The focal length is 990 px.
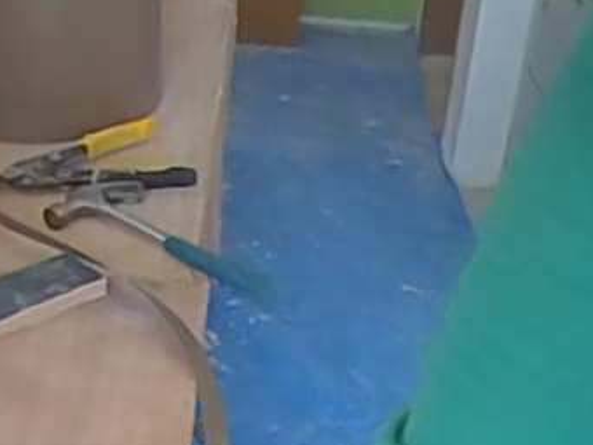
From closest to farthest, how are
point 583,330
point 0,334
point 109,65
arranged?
point 583,330 < point 0,334 < point 109,65

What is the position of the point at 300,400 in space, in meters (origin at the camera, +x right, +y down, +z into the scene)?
(0.007, 0.312, 1.718)

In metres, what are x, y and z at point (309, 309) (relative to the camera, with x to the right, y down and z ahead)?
(0.025, 0.174, 1.962)

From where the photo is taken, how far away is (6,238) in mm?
944

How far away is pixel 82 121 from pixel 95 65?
0.146m

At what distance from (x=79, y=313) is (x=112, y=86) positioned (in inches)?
25.65

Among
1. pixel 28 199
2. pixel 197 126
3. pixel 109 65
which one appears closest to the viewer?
pixel 28 199

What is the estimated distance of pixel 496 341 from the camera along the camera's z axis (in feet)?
1.210

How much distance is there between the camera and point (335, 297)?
2019 mm

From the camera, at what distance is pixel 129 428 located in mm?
715

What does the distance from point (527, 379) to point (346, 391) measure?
1.429 metres

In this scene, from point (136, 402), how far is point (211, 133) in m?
0.467

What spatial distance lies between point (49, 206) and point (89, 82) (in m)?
0.436

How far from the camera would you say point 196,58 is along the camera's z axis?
54.82 inches

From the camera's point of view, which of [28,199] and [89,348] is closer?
[89,348]

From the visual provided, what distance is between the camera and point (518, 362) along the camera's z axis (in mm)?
359

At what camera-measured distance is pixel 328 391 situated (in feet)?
5.741

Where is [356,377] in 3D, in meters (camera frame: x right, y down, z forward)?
(0.110, 0.285, 1.801)

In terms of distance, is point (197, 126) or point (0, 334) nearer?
point (0, 334)

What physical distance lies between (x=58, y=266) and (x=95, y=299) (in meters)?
0.046

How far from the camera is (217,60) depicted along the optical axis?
1.412m

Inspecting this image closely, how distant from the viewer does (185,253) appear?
945 mm

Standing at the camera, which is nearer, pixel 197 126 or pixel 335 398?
pixel 197 126
